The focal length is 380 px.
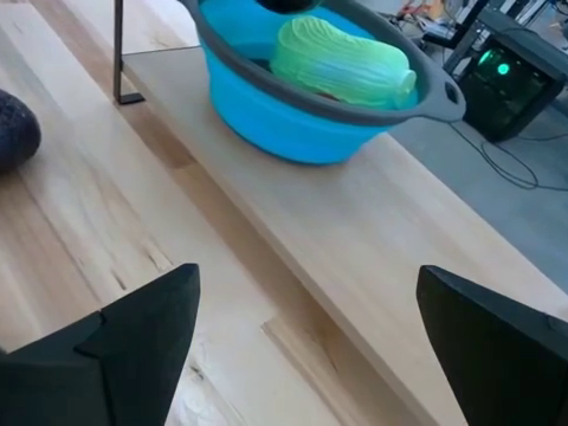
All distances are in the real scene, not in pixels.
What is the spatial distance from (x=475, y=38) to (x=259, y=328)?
300.6 cm

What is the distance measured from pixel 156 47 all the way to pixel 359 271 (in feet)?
1.13

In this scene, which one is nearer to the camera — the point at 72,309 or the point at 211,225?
the point at 72,309

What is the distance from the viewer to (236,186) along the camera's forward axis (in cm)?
27.8

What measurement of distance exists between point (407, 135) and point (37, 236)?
2152 millimetres

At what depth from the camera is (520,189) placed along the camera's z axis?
221.5 centimetres

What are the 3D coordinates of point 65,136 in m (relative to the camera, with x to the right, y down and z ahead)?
(-0.179, -0.063, 0.310)

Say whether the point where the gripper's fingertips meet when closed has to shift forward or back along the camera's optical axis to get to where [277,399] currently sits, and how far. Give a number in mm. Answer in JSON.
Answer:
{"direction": "forward", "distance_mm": 128}

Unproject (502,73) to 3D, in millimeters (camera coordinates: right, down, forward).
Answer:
(1368, -872, 2440)

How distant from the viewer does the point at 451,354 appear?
0.296 ft

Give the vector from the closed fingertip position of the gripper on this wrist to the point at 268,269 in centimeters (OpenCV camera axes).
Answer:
(-2.0, 2.4, 18.6)

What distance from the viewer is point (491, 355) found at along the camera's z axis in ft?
0.25

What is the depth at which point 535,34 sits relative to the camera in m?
2.53

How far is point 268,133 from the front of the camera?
10.92 inches

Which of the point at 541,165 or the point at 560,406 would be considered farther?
the point at 541,165

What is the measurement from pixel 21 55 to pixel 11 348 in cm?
28.5

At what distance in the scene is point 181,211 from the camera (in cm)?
30.2

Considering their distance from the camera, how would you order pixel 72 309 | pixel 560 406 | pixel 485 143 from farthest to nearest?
pixel 485 143 > pixel 72 309 > pixel 560 406

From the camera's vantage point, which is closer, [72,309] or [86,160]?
[72,309]

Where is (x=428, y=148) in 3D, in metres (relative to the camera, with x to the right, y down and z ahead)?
(0.805, -0.359, 2.165)

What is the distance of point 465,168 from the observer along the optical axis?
2.17 metres

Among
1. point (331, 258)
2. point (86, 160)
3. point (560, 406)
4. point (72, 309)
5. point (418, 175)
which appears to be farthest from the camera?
point (418, 175)

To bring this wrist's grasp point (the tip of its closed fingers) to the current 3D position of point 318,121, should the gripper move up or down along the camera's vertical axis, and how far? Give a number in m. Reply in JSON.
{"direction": "up", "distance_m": 0.078}

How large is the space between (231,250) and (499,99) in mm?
2712

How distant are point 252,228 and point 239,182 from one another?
1.96 inches

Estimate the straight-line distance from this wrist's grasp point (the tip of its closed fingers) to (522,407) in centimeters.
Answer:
5.6

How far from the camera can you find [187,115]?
0.31 m
